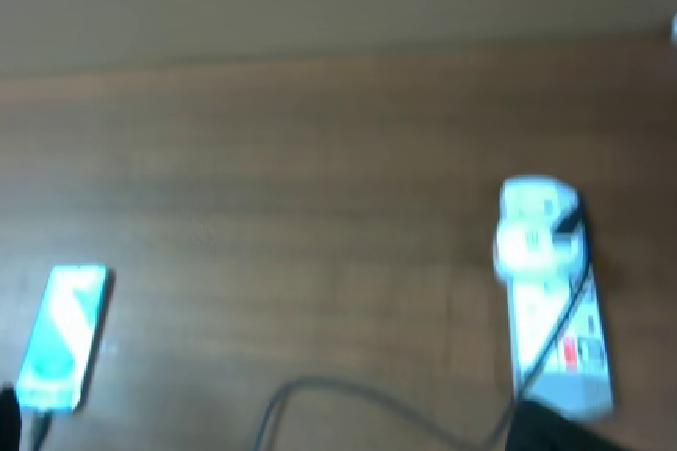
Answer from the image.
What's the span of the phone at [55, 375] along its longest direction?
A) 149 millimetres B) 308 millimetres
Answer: A
